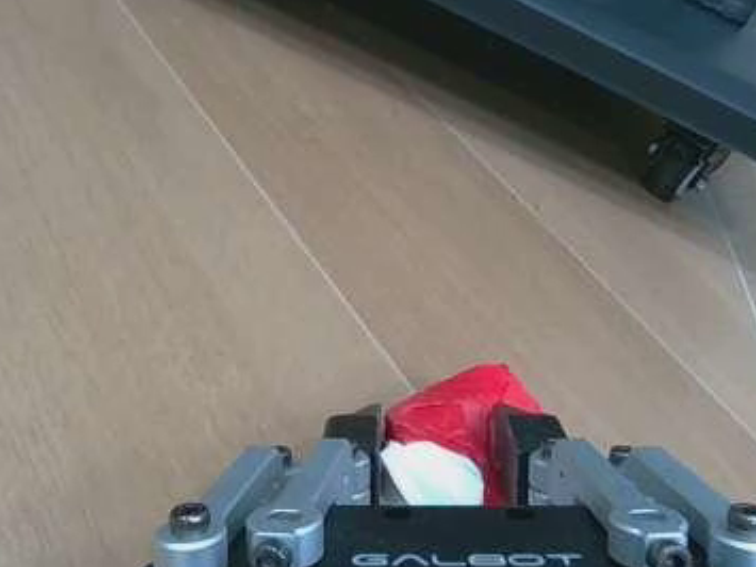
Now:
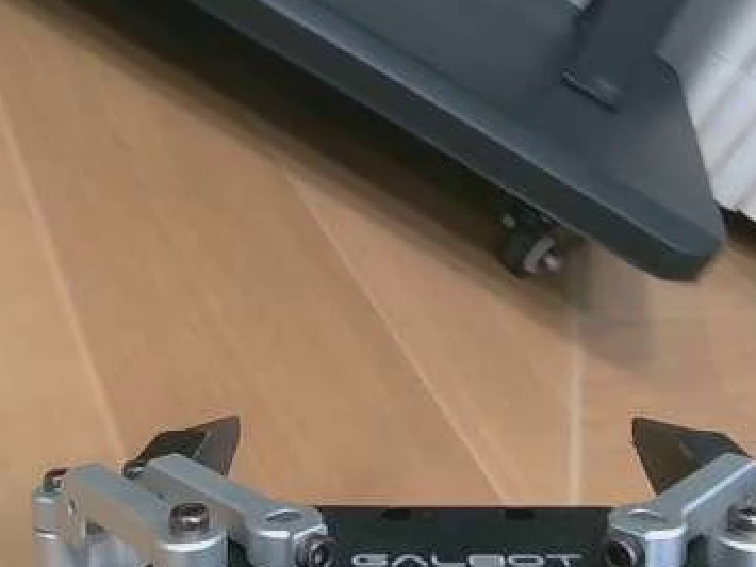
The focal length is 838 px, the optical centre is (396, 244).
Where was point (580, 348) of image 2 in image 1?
[740, 265]
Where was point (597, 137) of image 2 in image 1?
[742, 56]
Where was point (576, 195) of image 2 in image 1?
[747, 119]
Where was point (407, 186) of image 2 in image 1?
[542, 120]
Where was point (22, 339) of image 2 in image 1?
[315, 328]
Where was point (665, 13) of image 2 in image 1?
out of view
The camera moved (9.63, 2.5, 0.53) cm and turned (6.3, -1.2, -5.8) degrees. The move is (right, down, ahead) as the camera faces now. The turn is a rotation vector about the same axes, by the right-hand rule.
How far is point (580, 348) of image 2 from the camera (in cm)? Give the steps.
Match in image 1: (740, 265)
Lens distortion: small
Corrected for the turn = (740, 265) rotated by (-6.3, 1.2, 5.8) degrees = (756, 395)
Disparity in x = 756 - 580 = 176 px
Pixels from centre = 756 - 396 = 360 px
Depth = (focal length * move right - pixels from centre * move ahead) / disparity = (838 * 9.63 - 360 * 0.53) / 176 = (8069.94 - 190.8) / 176 = 7879.14 / 176 = 44.8 cm
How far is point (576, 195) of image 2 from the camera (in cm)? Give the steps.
Match in image 1: (747, 119)
Lens distortion: small
Corrected for the turn = (747, 119) rotated by (-6.3, 1.2, 5.8) degrees = (771, 248)
Disparity in x = 771 - 576 = 195 px
Pixels from centre = 771 - 396 = 375 px
Depth = (focal length * move right - pixels from centre * move ahead) / disparity = (838 * 9.63 - 375 * 0.53) / 195 = (8069.94 - 198.75) / 195 = 7871.19 / 195 = 40.4 cm
